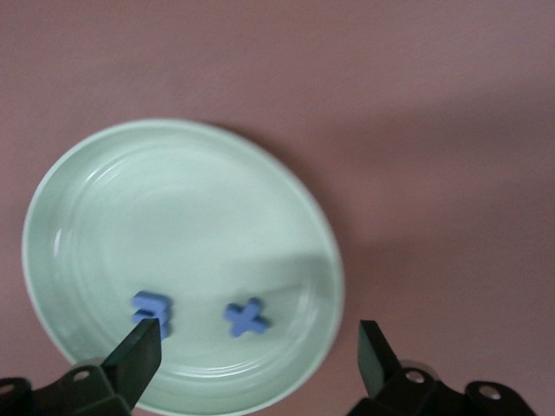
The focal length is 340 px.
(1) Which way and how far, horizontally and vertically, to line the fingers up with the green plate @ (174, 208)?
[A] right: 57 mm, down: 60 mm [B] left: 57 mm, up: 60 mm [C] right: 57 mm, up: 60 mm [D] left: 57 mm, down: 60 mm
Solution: [B]
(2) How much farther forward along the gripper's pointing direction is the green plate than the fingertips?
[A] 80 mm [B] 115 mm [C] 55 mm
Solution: [C]
